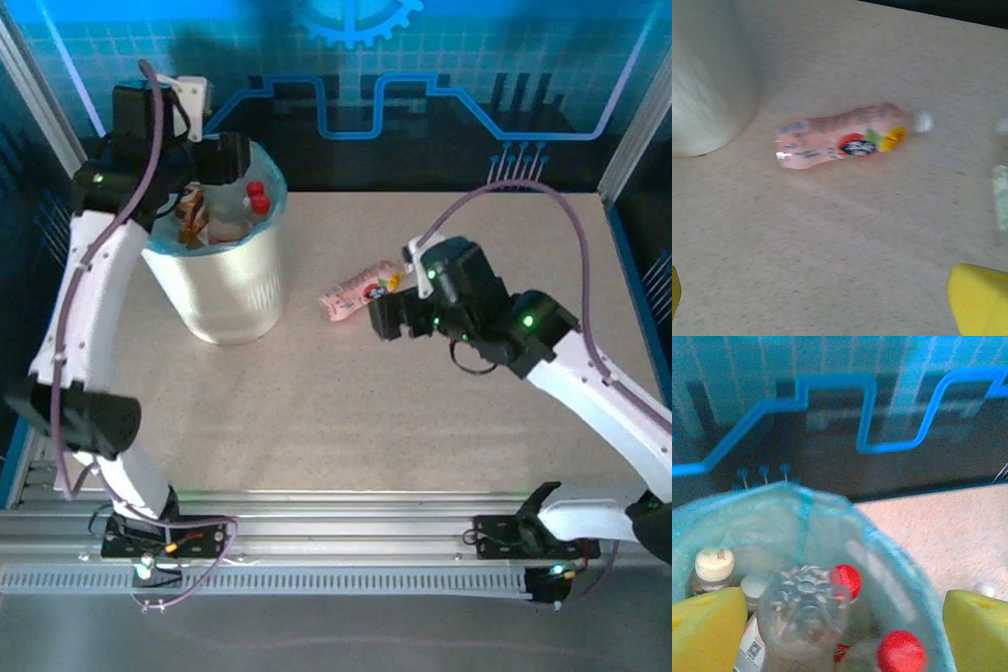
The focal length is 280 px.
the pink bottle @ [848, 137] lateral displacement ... right by 0.048 m
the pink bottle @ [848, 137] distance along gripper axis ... 0.275 m
